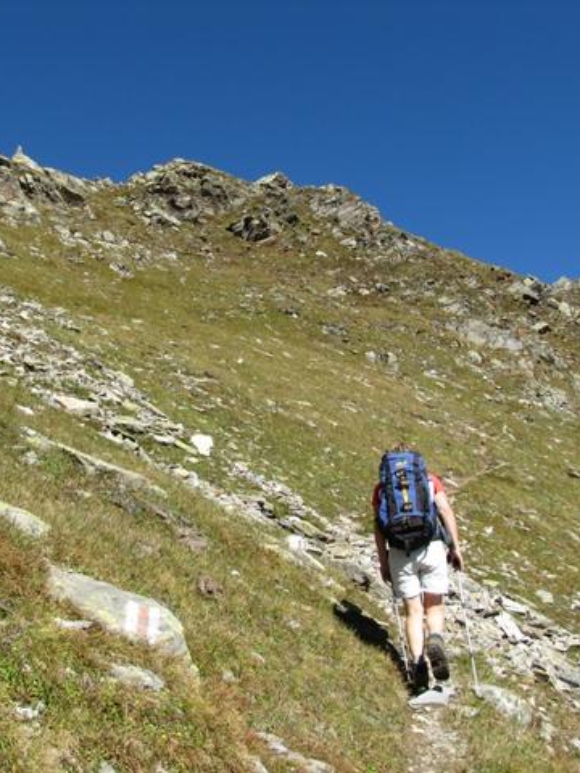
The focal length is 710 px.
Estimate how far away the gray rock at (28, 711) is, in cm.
602.3
